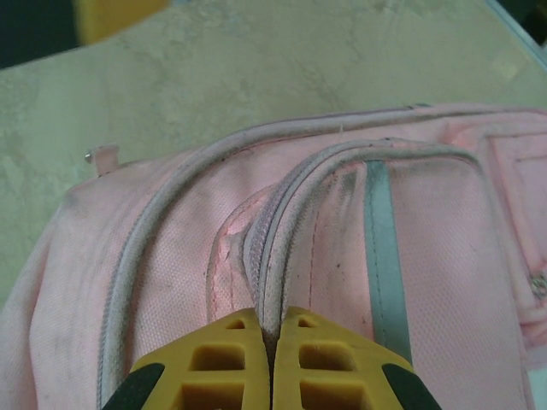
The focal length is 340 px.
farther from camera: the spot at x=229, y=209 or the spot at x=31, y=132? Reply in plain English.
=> Comparing how far the spot at x=229, y=209 and the spot at x=31, y=132 are from the camera, the farther is the spot at x=31, y=132.
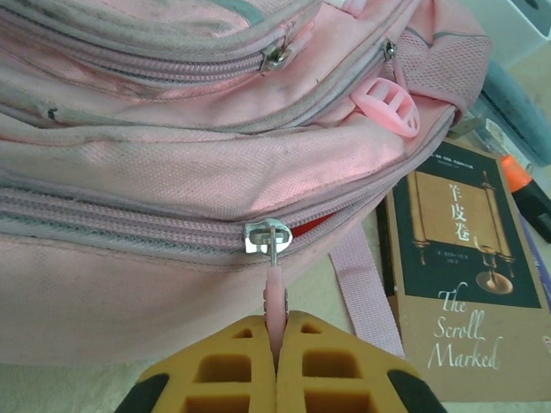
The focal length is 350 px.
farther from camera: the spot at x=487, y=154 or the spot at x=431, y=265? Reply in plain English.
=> Comparing how far the spot at x=487, y=154 and the spot at x=431, y=265 are from the camera, the farther is the spot at x=487, y=154.
